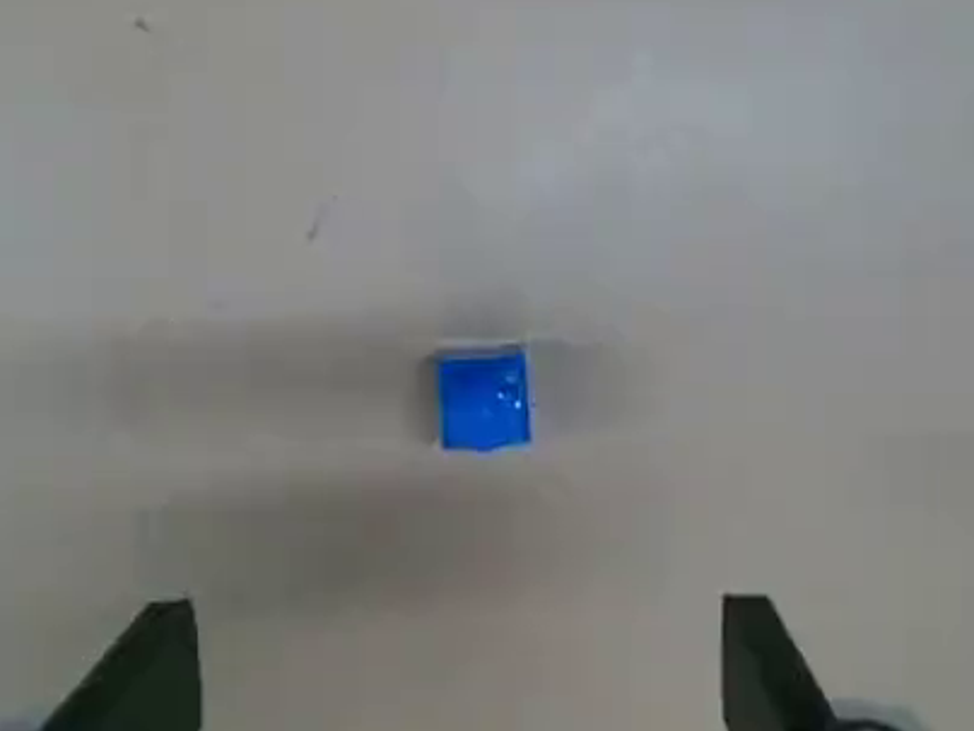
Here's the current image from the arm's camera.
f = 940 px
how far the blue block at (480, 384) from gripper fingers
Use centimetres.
about 16.6 cm

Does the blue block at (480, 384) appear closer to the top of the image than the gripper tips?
yes

